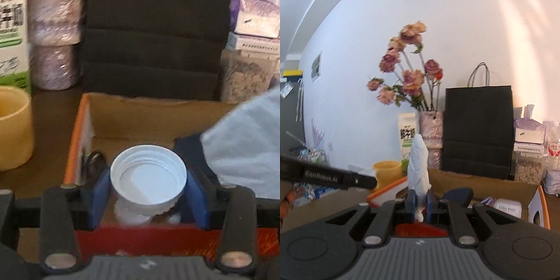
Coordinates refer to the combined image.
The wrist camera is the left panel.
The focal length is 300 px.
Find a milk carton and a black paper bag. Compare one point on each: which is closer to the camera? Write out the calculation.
Milk carton: pixel (6, 28), depth ≈ 45.6 cm
Black paper bag: pixel (160, 9), depth ≈ 51.9 cm
Comparison: 45.6 < 51.9
Closer: milk carton
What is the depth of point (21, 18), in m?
0.47
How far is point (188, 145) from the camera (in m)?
0.34
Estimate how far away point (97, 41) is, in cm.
53.9
